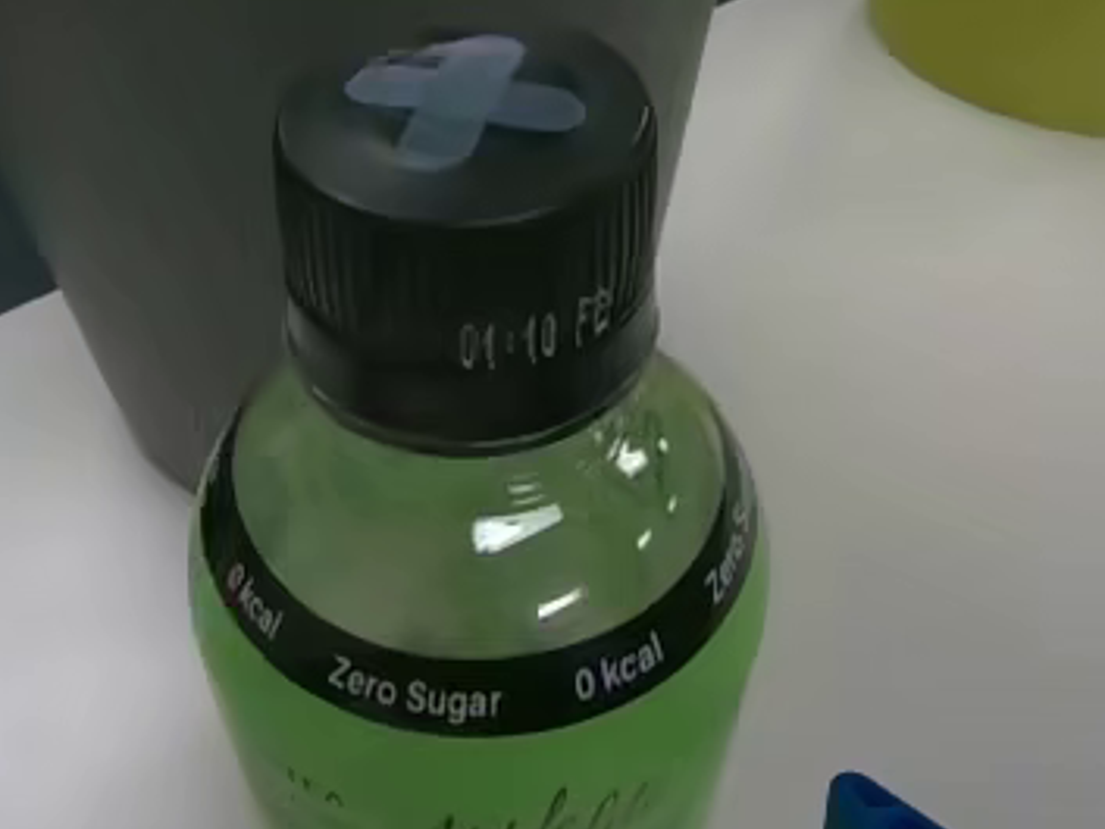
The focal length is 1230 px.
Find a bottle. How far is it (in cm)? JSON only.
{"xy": [483, 627], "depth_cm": 10.7}
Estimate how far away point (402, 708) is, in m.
0.109
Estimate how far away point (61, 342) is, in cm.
38.7
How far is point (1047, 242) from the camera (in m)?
0.381
